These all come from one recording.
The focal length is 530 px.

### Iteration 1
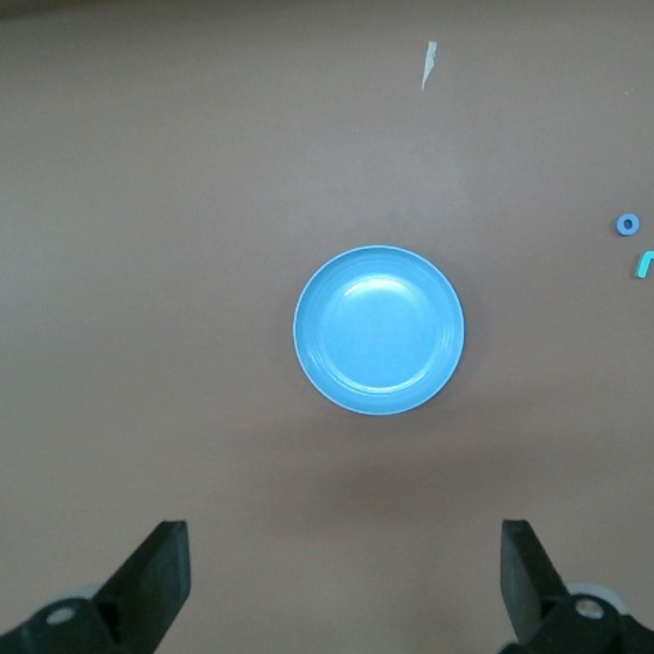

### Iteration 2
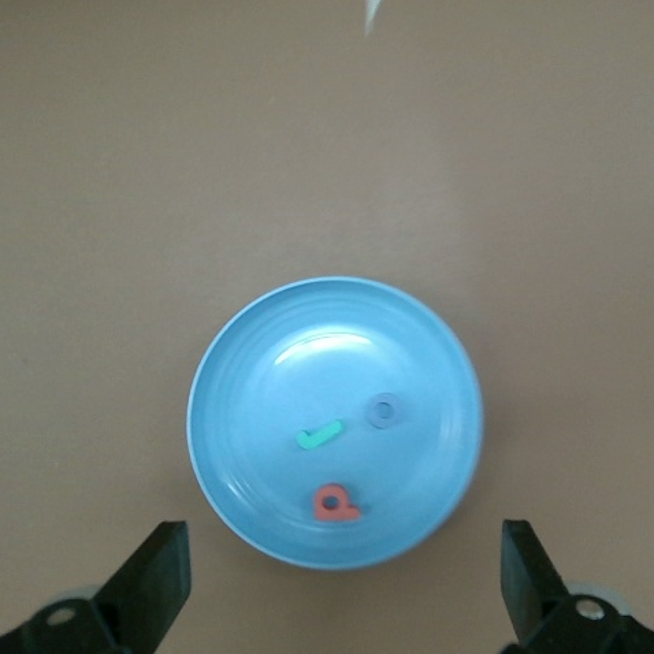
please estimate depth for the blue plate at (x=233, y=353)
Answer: About 36.3 centimetres
